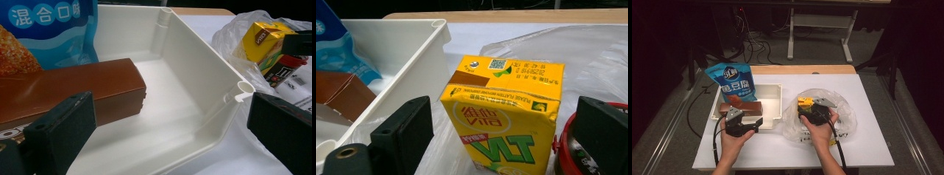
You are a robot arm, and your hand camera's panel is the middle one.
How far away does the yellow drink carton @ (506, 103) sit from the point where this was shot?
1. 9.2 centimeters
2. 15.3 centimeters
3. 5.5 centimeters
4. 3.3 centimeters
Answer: 1.
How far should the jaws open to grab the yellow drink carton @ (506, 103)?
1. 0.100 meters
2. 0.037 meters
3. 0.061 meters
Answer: 3.
